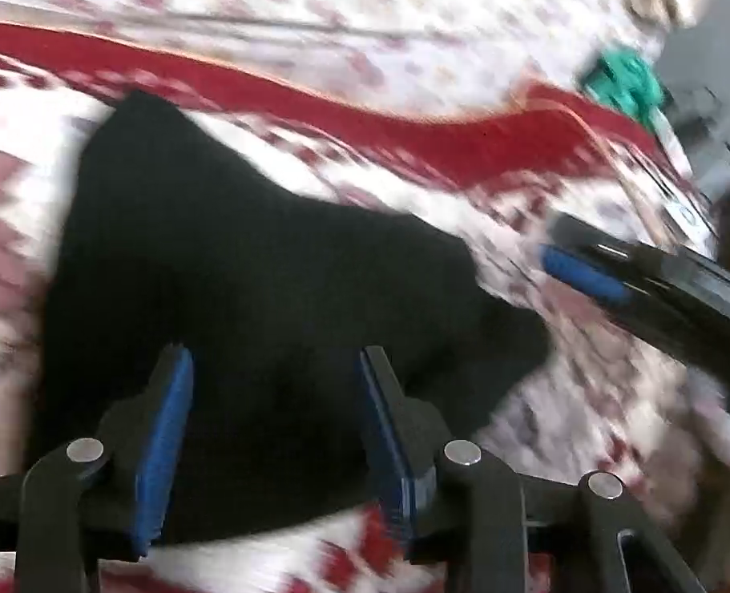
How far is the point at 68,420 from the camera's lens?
0.166 metres

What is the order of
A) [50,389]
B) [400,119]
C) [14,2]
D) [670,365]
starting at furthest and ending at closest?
[400,119] > [670,365] > [14,2] > [50,389]

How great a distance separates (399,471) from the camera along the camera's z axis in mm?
83

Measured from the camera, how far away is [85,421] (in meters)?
0.166

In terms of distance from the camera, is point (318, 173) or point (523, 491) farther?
point (318, 173)

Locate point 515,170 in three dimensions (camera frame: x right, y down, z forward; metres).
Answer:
(0.180, -0.142, 0.548)

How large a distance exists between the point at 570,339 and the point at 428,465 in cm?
41.6

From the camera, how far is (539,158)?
0.542 m

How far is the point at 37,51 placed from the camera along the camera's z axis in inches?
11.35

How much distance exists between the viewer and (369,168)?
0.420 m

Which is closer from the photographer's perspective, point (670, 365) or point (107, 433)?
point (107, 433)

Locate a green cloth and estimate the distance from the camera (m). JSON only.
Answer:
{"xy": [625, 79], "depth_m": 0.651}

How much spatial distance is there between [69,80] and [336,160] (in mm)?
223

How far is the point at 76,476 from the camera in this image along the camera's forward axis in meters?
0.067

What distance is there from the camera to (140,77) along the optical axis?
33.4 centimetres

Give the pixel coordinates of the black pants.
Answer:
(252,271)

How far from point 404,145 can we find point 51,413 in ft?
1.446

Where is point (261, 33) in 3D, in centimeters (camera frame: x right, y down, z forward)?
(-9.3, -25.5, 42.2)

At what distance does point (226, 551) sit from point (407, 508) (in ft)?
0.471
